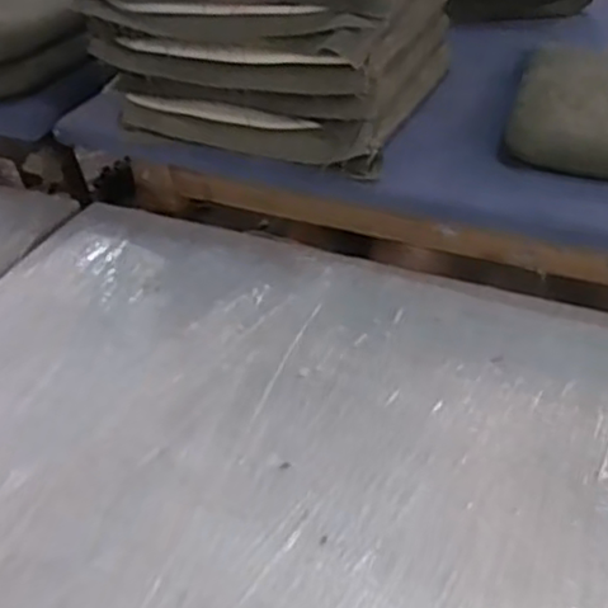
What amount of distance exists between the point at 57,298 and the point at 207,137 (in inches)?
13.70

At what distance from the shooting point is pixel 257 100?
1.210 meters

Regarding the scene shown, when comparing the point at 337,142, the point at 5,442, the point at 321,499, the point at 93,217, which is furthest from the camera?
the point at 93,217

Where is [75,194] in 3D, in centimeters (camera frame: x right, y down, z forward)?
(-42.1, -20.3, 151.3)

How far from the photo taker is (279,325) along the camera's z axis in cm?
116.4

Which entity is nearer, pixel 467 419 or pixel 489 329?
pixel 467 419

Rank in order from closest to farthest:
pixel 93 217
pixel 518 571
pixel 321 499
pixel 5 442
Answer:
pixel 518 571, pixel 321 499, pixel 5 442, pixel 93 217

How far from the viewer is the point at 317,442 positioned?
1010 mm

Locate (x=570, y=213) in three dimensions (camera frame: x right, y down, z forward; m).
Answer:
(0.394, -0.133, 1.171)

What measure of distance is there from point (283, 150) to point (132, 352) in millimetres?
382

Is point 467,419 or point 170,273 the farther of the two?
point 170,273

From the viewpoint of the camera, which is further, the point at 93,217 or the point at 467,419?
the point at 93,217

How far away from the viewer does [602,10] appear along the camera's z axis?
63.51 inches

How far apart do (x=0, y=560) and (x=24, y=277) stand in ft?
1.742

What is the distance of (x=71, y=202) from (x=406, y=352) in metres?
0.740

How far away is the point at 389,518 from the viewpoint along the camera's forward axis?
916mm

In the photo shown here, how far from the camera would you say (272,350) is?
3.712 ft

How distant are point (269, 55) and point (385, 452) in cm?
57.9

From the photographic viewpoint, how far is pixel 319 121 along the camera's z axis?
119.3 centimetres

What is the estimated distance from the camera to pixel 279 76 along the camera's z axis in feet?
3.840

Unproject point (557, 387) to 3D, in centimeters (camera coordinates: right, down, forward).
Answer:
(32.5, 10.7, 103.0)

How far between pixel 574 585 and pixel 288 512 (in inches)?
12.41

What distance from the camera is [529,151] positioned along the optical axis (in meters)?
1.153
